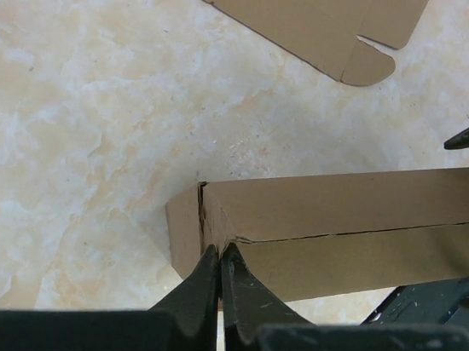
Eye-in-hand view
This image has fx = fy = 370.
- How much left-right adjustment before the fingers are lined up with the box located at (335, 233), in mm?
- About 49 millimeters to the right, I think.
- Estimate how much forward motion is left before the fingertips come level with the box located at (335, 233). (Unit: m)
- Close to 0.011 meters.
